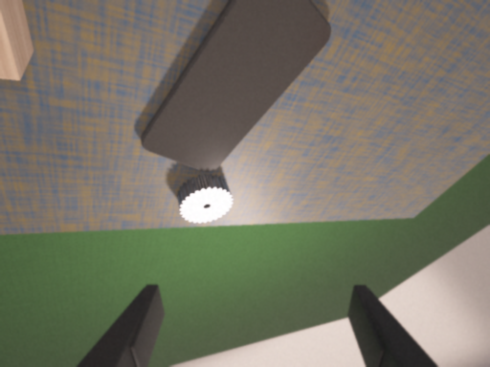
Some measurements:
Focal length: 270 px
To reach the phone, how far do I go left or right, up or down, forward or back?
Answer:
1.5 cm left, then 7.7 cm up, then 13.1 cm forward
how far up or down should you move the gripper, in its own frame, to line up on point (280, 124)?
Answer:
3.3 cm up
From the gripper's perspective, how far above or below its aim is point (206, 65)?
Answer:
8.7 cm up
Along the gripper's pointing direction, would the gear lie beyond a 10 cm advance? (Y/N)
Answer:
Y
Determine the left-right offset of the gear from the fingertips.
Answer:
4.9 cm left
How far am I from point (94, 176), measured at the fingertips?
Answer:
roughly 18.7 cm
